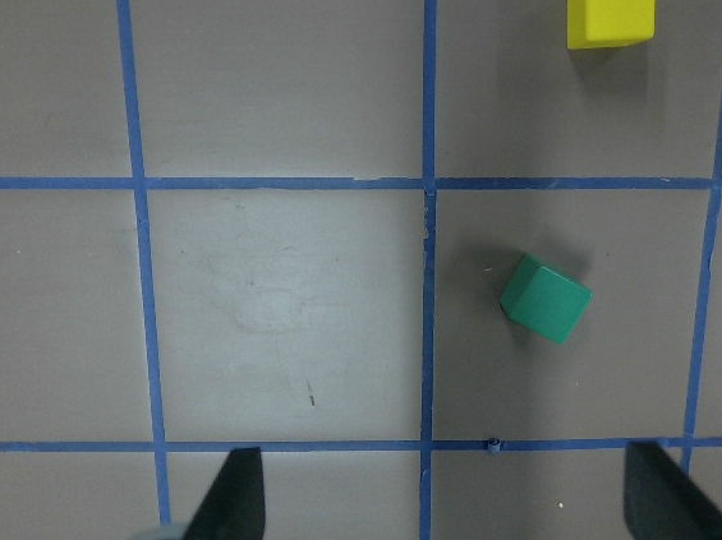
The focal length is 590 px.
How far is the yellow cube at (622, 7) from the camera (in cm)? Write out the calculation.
Physical size ≈ 6.2 cm
Opposite edges: (568, 7), (654, 7)
Size in pixels = 654 - 568 = 86 px
Distance from the camera = focal length * physical size / size in pixels = 590 * 6.2 / 86 = 42.5 cm
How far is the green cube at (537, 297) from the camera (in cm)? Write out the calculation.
Physical size ≈ 6.4 cm
Opposite edges: (509, 281), (578, 320)
Size in pixels = sqrt((578 - 509)^2 + (320 - 281)^2) = 79 px
Distance from the camera = focal length * physical size / size in pixels = 590 * 6.4 / 79 = 47.8 cm
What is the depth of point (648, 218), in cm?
50.2
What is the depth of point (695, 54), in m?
0.476
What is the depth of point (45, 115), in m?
0.476
